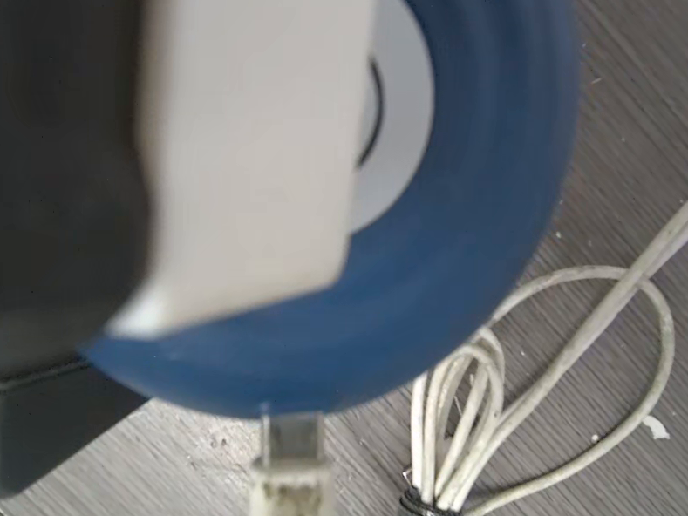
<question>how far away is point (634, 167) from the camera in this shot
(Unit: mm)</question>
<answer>That's 211mm.</answer>
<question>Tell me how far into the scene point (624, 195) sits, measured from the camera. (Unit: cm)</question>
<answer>Somewhere near 21.2cm.</answer>
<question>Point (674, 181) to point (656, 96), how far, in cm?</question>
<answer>Approximately 2.8cm.</answer>
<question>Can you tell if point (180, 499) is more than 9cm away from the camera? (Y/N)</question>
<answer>Y.</answer>
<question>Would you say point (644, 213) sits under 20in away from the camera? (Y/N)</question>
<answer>Y.</answer>
